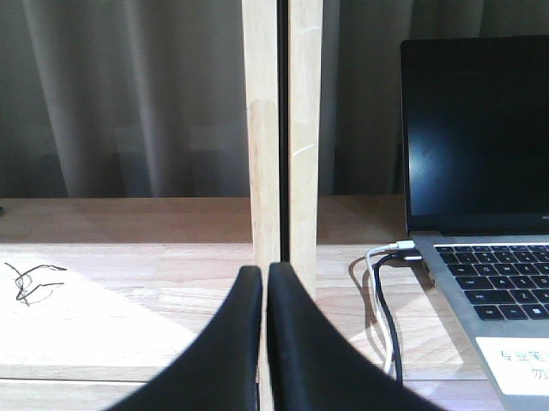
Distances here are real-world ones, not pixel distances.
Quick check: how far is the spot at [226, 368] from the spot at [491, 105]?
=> Around 49.6 cm.
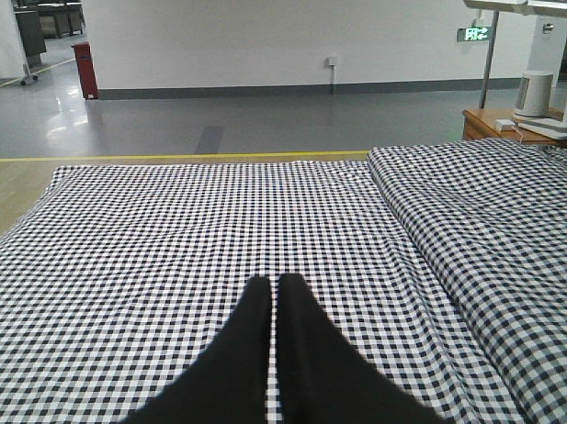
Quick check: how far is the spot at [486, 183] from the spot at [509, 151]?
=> Around 21.1 cm.
